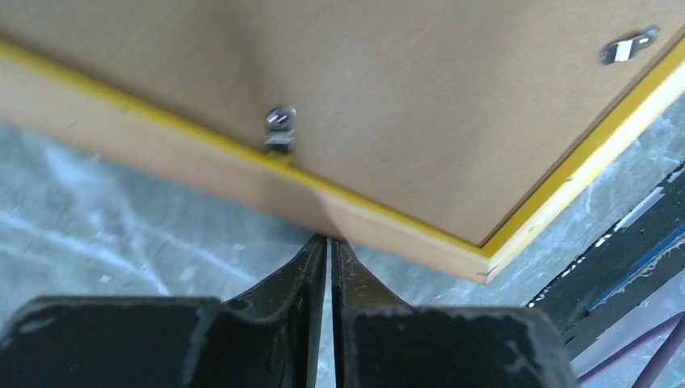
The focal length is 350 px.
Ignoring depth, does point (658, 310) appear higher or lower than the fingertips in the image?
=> Lower
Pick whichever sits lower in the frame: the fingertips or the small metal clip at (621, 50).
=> The fingertips
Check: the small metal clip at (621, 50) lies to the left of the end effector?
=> No
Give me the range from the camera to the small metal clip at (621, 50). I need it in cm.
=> Approximately 12.6 centimetres
